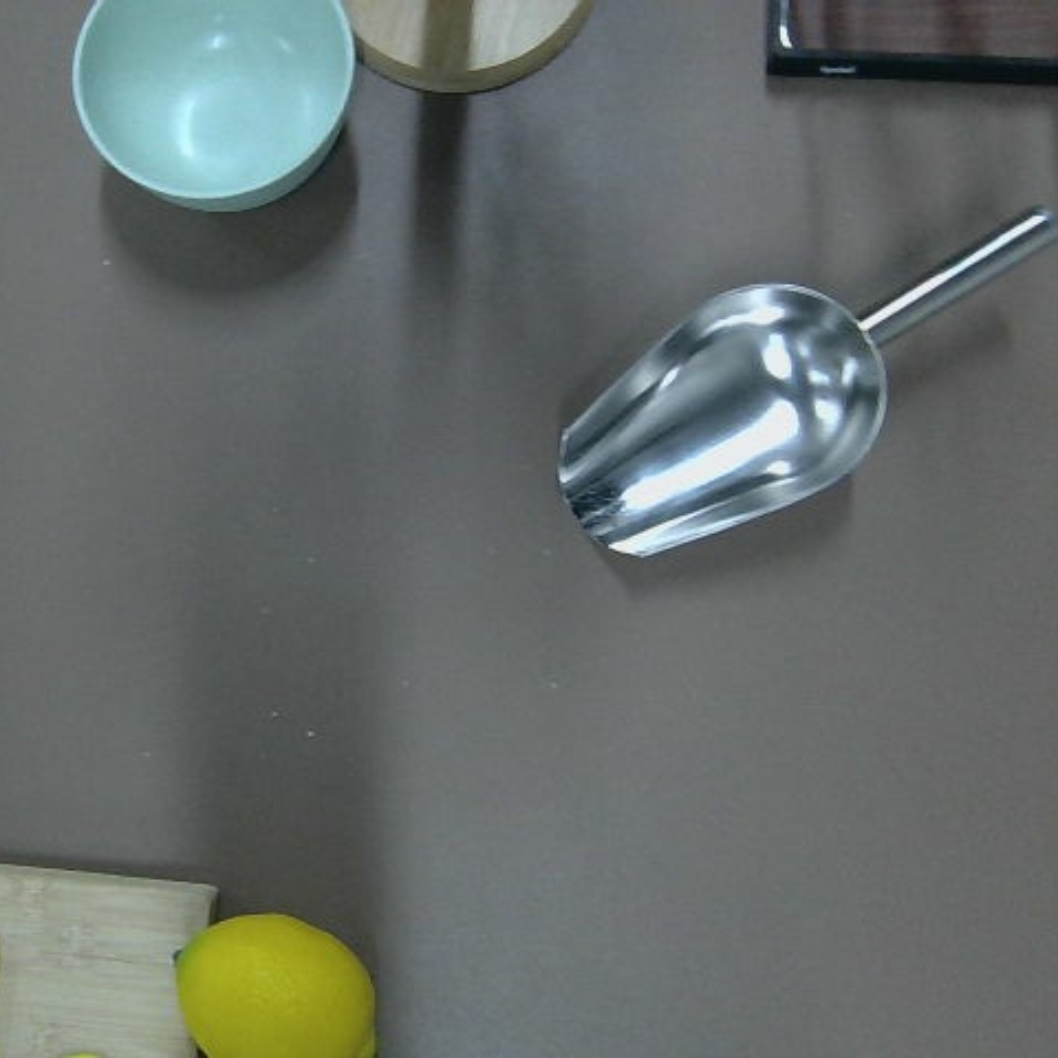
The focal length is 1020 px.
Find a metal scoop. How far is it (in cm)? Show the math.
Location: (757, 402)
Endpoints: (780, 284), (853, 467)
Apparent span = √((853 − 780)² + (467 − 284)²) = 197 px
Physical span ≈ 8.7 cm
Distance = focal length × physical span / apparent span = 1020 × 8.7 / 197 = 45.0 cm
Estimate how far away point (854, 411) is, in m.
0.452
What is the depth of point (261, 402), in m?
0.513
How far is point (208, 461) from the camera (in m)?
0.510
